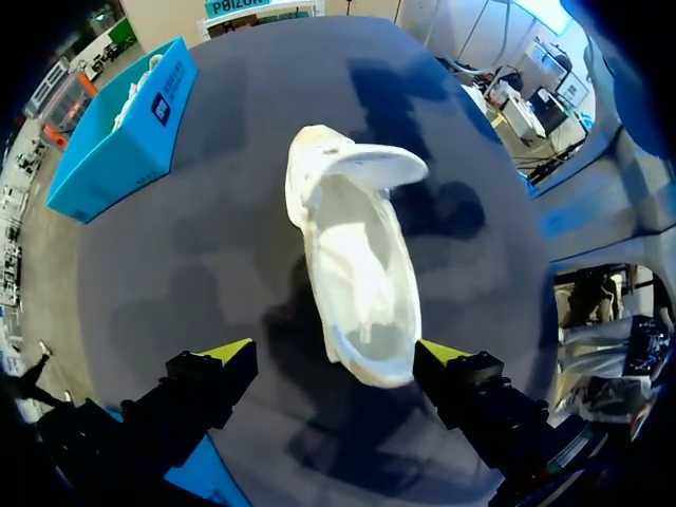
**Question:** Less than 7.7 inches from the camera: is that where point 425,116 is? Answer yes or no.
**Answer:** No

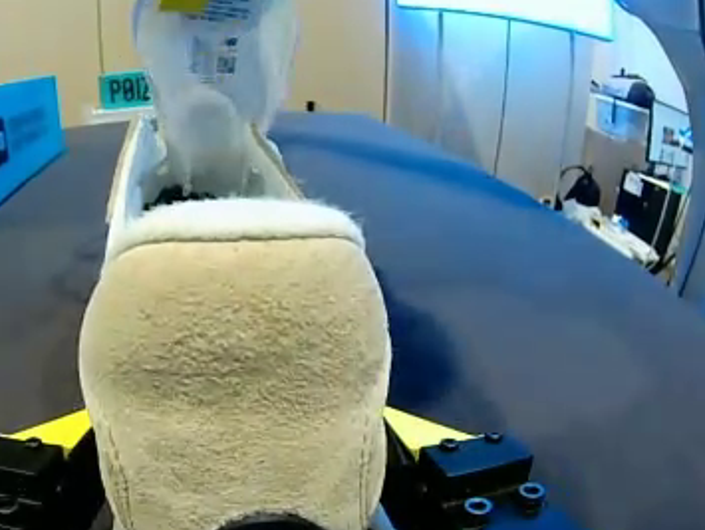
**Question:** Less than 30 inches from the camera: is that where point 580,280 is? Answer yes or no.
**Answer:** Yes

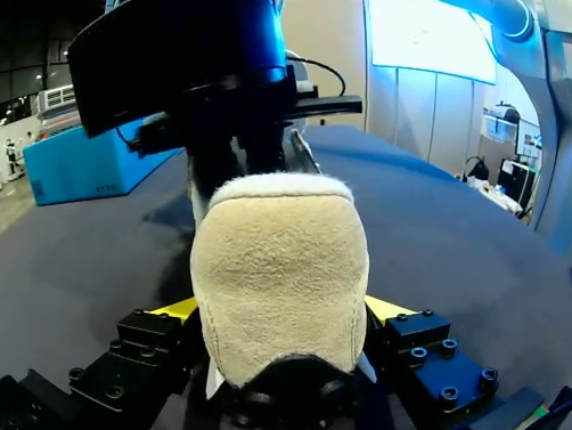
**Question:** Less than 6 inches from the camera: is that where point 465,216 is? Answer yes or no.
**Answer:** No

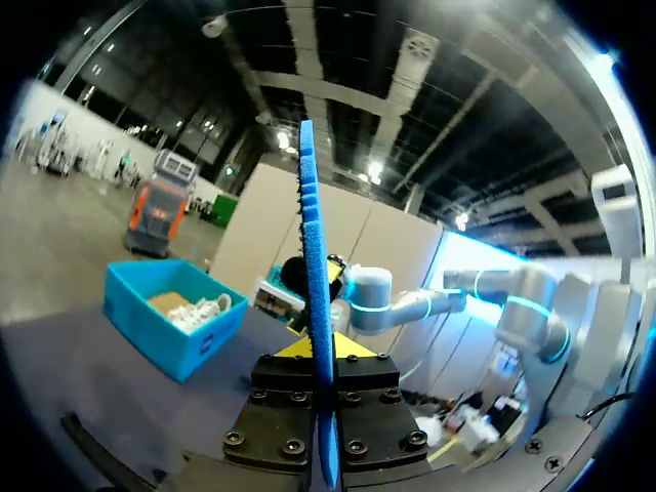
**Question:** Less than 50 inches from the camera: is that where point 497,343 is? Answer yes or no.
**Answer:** No

